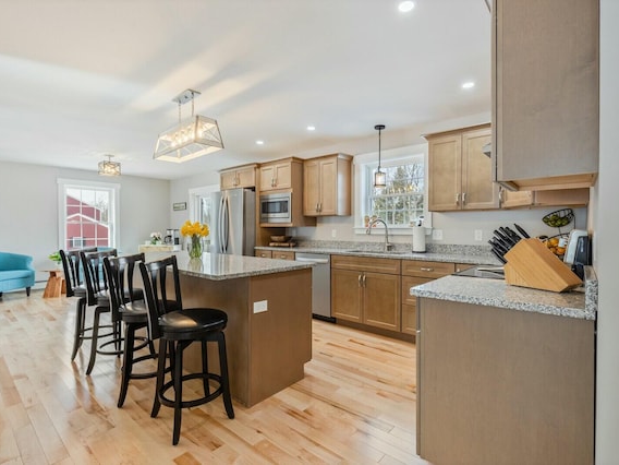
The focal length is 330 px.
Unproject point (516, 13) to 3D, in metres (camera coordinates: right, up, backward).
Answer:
(0.79, 0.83, -1.23)

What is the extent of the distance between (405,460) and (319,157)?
3740 millimetres

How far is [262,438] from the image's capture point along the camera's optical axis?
1881mm

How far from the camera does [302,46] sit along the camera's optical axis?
91.4 inches

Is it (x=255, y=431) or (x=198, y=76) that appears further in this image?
(x=198, y=76)

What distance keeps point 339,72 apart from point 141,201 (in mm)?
6744

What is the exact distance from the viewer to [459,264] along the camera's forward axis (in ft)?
10.1

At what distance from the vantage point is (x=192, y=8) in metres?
1.94

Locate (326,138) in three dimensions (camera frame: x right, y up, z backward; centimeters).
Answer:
(24, 131, -460)

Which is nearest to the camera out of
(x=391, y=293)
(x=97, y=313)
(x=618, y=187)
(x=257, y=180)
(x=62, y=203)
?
(x=618, y=187)

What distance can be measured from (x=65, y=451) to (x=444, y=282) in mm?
2169

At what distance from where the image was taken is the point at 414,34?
84.6 inches

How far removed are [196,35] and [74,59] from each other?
1.04 meters

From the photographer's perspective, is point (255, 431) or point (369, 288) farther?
point (369, 288)

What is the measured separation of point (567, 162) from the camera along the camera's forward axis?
1149 mm

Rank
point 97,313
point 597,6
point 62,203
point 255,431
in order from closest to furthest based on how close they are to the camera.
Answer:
1. point 597,6
2. point 255,431
3. point 97,313
4. point 62,203

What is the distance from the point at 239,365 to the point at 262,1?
2252mm

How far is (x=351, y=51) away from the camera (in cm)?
238

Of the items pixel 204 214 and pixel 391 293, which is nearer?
pixel 391 293

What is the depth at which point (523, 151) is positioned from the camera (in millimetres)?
1227

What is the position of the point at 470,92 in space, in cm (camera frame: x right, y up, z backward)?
(150, 130, -302)

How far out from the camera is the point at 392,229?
426cm

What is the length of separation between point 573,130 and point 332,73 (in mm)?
1981
